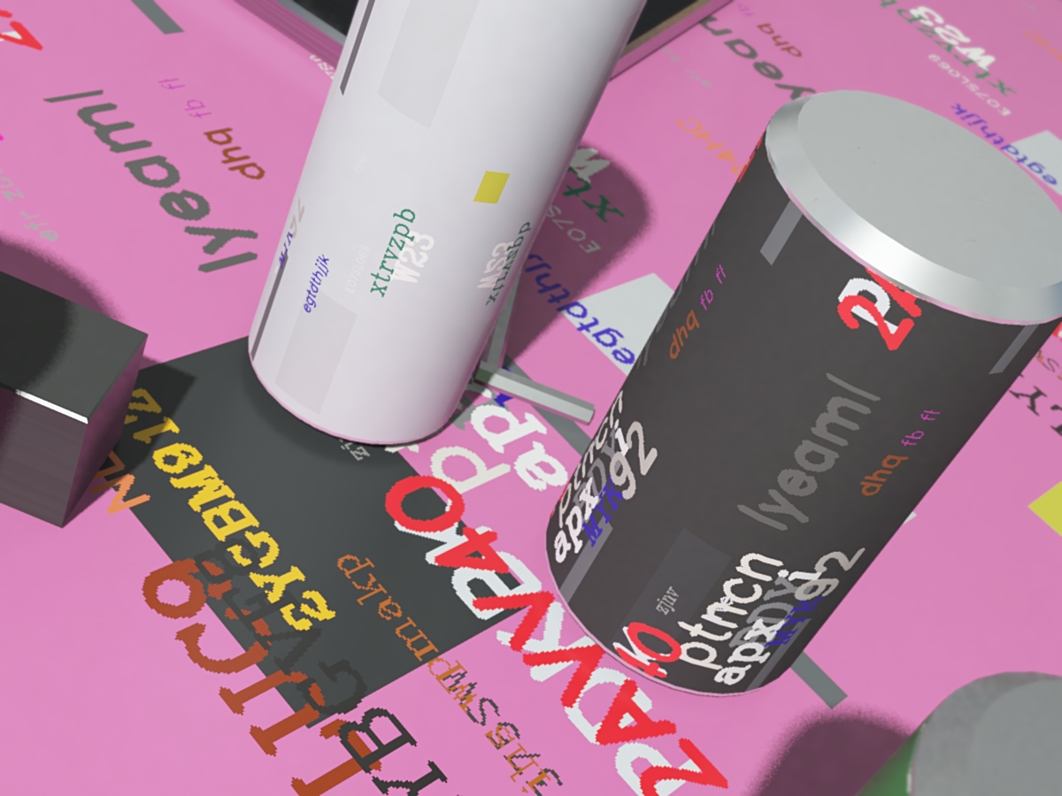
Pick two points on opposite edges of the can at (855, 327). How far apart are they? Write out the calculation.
True size ≈ 13.2 cm
Edges: (658, 681), (966, 130)
Size in pixels = √((966 − 658)² + (681 − 130)²) = 631 px
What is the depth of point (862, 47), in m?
0.633
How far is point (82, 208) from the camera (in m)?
0.381
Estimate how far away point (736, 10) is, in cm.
61.4
